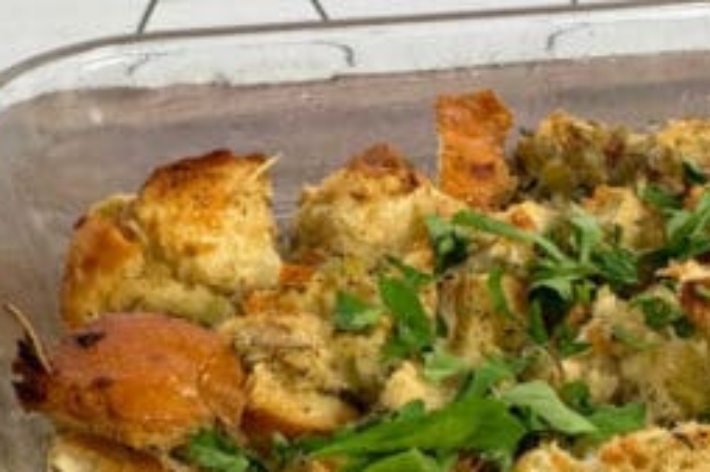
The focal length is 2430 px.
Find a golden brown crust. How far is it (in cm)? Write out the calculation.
Position in the image: (135, 381)
Edge pixels: (15, 378), (241, 384)
Size in pixels = sqrt((241 - 15)^2 + (384 - 378)^2) = 226 px
Real size: about 3.5 cm
Distance from the camera = focal length * real size / size in pixels = 2430 * 3.5 / 226 = 37.6 cm
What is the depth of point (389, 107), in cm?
46.7
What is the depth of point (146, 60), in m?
0.450
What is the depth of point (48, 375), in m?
0.374
